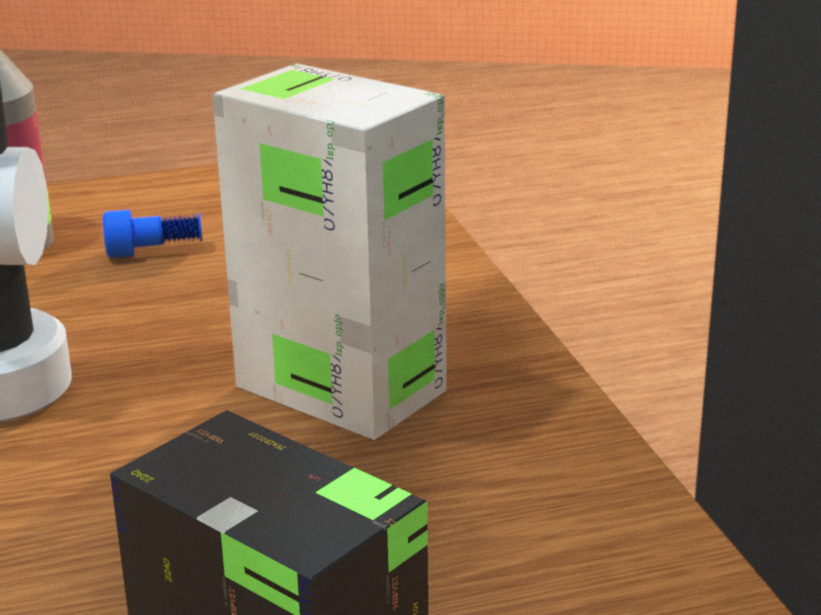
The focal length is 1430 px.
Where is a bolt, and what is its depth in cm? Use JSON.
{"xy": [144, 231], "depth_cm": 94.6}
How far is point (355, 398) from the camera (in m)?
0.738
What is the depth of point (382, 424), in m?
0.743
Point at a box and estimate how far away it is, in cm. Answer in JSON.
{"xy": [335, 243], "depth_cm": 70.5}
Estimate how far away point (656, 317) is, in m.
2.224
